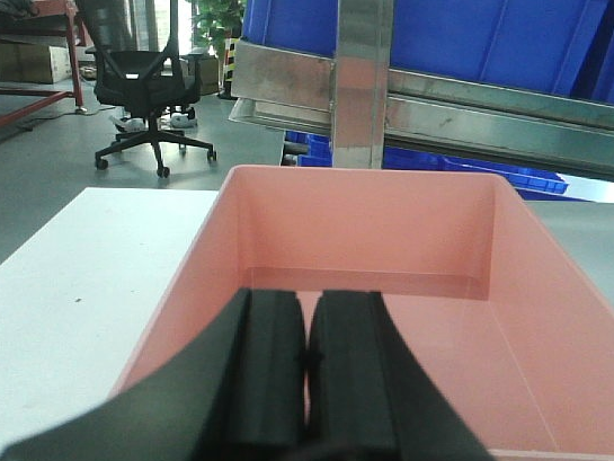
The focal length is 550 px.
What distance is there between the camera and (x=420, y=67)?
28.27 inches

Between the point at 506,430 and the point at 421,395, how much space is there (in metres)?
0.319

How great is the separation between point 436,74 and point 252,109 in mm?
245

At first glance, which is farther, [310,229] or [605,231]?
[605,231]

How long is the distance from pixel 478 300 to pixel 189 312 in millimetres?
264

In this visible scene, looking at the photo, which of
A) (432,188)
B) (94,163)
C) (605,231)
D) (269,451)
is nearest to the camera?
(269,451)

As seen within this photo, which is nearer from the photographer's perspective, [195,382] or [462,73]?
[195,382]

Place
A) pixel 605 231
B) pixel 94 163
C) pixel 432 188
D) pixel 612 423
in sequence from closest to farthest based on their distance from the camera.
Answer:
pixel 612 423 → pixel 432 188 → pixel 605 231 → pixel 94 163

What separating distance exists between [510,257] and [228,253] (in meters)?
0.224

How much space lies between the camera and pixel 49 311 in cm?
46.7

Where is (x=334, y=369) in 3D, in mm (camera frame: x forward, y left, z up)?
(85, -4, -21)

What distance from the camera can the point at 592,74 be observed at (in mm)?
764

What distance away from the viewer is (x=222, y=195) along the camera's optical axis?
0.434 metres

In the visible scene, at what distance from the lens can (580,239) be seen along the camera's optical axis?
0.625 meters

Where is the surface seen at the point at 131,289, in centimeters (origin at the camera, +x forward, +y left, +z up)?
(50.4, 15.7, -5.2)

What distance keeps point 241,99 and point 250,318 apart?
2.255ft

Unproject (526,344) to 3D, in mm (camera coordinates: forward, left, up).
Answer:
(407, -155, -80)

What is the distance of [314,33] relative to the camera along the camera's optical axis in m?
0.715

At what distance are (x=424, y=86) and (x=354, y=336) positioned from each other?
2.148 feet

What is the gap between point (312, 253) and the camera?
0.521 metres

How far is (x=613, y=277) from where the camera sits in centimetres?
55.7

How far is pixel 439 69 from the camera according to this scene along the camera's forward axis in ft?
2.365
